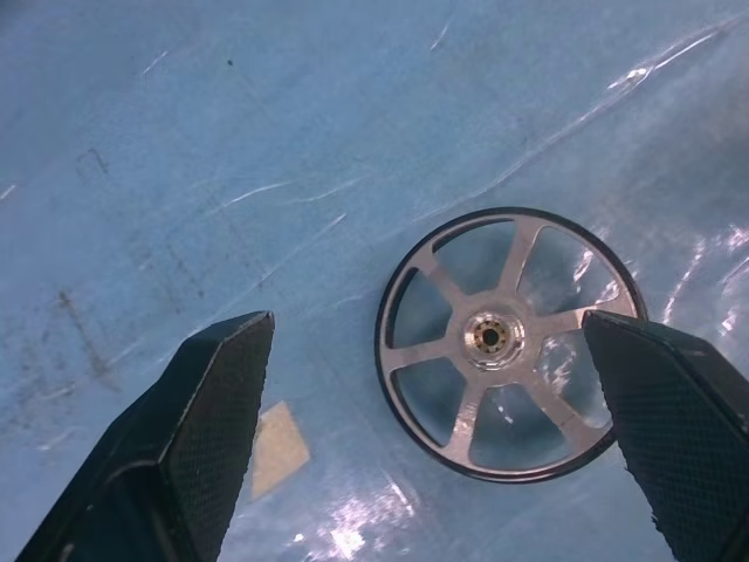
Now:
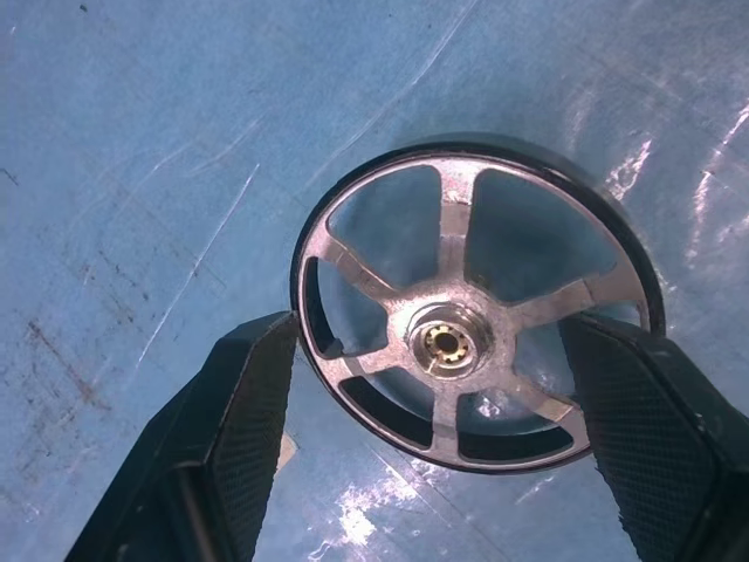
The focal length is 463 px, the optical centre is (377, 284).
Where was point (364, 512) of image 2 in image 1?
[358, 527]
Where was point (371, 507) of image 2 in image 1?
[367, 523]
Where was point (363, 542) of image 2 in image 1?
[349, 558]
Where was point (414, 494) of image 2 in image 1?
[412, 514]
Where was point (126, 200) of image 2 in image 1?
[213, 211]
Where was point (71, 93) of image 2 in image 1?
[193, 116]
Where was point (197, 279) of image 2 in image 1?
[259, 289]
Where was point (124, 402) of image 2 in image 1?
[139, 387]
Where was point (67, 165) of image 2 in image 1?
[165, 169]
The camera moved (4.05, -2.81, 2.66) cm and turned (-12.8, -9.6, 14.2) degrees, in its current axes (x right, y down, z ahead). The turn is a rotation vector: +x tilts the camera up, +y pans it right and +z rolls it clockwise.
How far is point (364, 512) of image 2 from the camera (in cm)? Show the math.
Match in image 1: (358, 527)
Lens distortion: small
Without the rotation = (358, 527) rotated by (12.8, 9.6, -14.2) degrees = (478, 399)
Shift in x = 478 − 364 = 114 px
Pixels from centre = 478 − 377 = 101 px
Depth = (focal length × move right − pixels from centre × move ahead) ÷ shift = (463 × 4.05 − 101 × 2.66) ÷ 114 = (1875.15 − 268.66) ÷ 114 = 1606.49 ÷ 114 = 14.1 cm
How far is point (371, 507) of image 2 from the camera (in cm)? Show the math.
Match in image 1: (367, 523)
Lens distortion: small
Without the rotation = (367, 523) rotated by (12.8, 9.6, -14.2) degrees = (486, 394)
Shift in x = 486 − 371 = 115 px
Pixels from centre = 486 − 377 = 109 px
Depth = (focal length × move right − pixels from centre × move ahead) ÷ shift = (463 × 4.05 − 109 × 2.66) ÷ 115 = (1875.15 − 289.94) ÷ 115 = 1585.21 ÷ 115 = 13.8 cm
